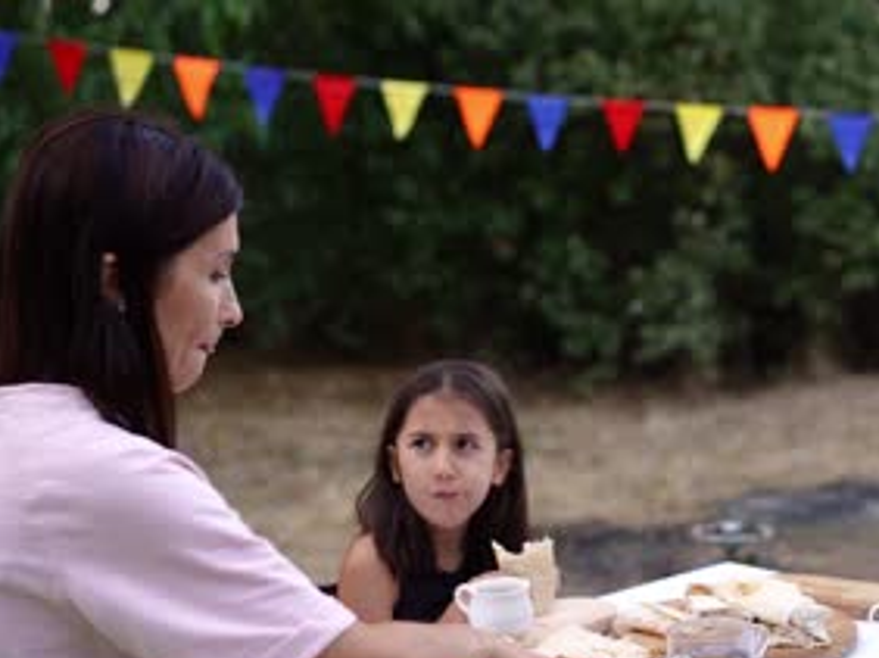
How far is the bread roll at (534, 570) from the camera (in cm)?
245.5
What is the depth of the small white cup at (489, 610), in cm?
223.0
